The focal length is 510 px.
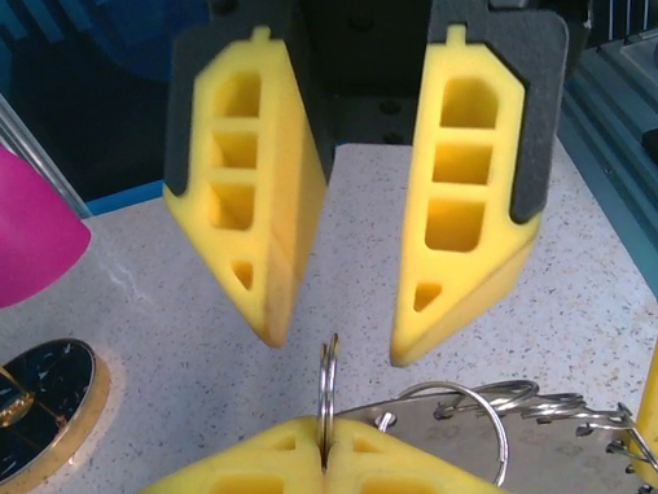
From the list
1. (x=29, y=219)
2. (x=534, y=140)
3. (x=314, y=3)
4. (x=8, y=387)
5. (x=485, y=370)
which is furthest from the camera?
(x=8, y=387)

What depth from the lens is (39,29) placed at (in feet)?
2.068

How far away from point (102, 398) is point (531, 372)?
0.342 meters

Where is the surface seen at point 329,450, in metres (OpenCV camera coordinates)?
(0.000, 0.031, 0.077)

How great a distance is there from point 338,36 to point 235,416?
0.306 meters

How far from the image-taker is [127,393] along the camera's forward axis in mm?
422

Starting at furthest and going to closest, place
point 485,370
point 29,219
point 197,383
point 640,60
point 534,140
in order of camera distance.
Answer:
point 640,60, point 197,383, point 485,370, point 29,219, point 534,140

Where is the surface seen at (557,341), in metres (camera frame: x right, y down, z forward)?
(0.148, 0.061, 0.327)

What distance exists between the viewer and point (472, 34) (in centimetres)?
9.8

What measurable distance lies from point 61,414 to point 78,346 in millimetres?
78

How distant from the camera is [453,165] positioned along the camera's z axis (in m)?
0.101

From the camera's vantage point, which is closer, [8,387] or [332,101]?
[332,101]

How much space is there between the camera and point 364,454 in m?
0.076

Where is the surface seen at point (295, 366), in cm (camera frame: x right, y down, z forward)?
(-2.6, 9.2, 38.6)

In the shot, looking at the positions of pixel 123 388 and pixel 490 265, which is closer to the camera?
pixel 490 265

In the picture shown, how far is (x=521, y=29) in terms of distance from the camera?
9.6 cm

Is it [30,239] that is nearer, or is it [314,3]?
[314,3]

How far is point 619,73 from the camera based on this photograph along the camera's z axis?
0.548 m

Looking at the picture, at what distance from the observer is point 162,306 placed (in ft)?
1.646

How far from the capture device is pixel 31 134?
2.370 ft

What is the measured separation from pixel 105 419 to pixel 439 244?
1.290 ft

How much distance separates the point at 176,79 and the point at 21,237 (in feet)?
0.799
